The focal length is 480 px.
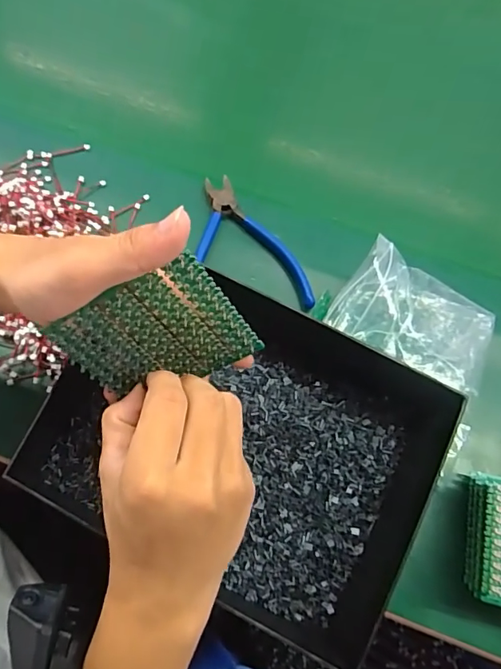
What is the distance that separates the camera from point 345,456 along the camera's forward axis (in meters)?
0.348

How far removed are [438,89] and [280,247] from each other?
1.499 feet

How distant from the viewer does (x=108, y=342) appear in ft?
0.800

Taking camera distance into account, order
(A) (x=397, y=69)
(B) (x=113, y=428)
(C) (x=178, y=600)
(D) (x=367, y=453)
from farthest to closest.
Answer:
(A) (x=397, y=69) > (D) (x=367, y=453) > (B) (x=113, y=428) > (C) (x=178, y=600)

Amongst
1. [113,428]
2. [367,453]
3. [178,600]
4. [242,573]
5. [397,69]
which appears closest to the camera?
[178,600]

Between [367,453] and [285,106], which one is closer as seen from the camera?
[367,453]

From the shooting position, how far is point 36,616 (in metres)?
0.232

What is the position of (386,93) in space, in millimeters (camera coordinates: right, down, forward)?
(183, -335, 745)

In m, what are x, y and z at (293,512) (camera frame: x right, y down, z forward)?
(0.027, 0.125, 0.332)

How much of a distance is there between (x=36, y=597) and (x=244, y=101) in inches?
27.58

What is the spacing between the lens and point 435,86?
0.734 meters

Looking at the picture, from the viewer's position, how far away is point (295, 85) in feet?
2.373

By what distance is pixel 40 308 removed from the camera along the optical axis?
0.225 meters

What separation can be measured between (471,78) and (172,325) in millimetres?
672

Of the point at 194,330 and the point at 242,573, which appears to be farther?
the point at 242,573

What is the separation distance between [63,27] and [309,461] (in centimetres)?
63.8

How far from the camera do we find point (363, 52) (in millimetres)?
694

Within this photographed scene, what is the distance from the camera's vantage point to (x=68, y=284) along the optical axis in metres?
0.210

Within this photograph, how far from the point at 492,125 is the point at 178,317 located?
70.5 centimetres

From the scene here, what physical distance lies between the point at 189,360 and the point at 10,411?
0.186 meters

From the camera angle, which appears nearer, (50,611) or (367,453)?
(50,611)

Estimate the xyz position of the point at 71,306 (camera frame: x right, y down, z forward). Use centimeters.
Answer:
(-8.7, -1.2, 22.0)

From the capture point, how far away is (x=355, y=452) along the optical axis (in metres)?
0.351
